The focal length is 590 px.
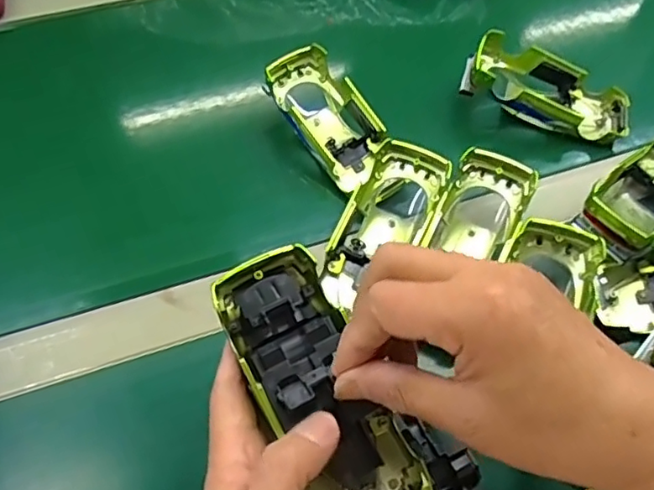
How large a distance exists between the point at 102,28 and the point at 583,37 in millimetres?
721

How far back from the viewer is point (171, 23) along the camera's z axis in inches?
25.55

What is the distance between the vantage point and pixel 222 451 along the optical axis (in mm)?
249

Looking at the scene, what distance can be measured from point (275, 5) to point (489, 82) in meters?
0.312

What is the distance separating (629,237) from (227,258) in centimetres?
27.0

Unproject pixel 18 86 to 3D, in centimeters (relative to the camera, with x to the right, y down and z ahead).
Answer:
(-29.9, -15.3, 57.4)

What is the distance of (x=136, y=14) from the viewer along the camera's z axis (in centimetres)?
63.3

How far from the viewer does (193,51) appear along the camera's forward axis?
68.3cm

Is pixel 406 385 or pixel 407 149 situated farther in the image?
pixel 407 149

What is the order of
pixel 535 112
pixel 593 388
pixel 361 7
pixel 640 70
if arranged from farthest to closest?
pixel 640 70
pixel 361 7
pixel 535 112
pixel 593 388

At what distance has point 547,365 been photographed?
0.208m

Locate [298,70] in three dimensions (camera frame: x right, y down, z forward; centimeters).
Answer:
(-2.3, -13.8, 47.0)

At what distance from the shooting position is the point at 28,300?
1.321 feet

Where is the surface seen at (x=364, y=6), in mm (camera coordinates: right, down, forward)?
(40, -250, 621)

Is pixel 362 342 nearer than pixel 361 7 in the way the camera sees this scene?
Yes

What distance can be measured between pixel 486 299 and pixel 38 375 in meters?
0.277

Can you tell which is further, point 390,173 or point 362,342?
point 390,173

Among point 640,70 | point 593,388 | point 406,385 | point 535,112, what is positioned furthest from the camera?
point 640,70

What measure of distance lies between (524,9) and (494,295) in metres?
0.936

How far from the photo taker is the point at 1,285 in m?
0.420

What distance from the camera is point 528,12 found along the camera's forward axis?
1.002 meters

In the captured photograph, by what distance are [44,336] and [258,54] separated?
45.6 cm

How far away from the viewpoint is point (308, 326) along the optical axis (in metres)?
0.279
